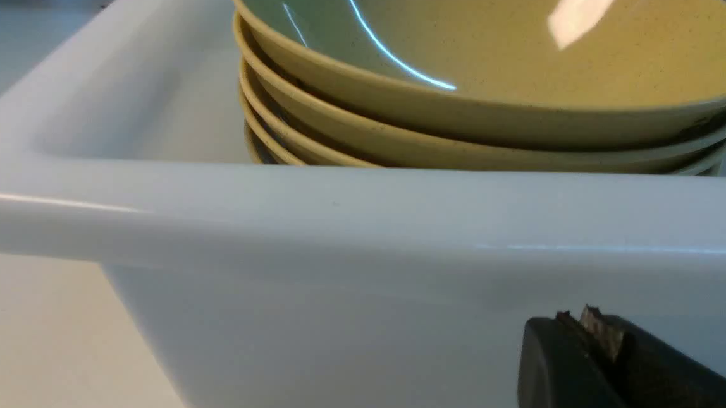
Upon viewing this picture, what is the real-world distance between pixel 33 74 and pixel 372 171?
124mm

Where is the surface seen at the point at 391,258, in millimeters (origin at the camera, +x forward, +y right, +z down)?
(116, 6, 11)

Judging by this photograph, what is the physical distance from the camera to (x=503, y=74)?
31.6cm

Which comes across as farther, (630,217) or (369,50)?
(369,50)

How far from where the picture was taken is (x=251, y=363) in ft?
0.623

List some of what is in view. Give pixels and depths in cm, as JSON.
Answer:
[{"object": "tub wall", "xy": [355, 234], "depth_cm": 11.8}]

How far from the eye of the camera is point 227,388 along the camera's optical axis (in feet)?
0.680

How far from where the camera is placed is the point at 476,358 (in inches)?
6.49

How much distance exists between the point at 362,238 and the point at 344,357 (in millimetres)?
72

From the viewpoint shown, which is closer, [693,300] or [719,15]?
[693,300]

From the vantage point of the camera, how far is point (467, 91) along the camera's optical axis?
1.033 feet

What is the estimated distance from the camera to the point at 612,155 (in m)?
0.164

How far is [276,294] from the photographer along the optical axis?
15.8cm

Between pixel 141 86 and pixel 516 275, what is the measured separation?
16.0cm

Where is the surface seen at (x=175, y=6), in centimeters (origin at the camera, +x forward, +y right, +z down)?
(24.9, -8.1, -8.5)

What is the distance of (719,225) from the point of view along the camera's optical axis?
0.117 meters
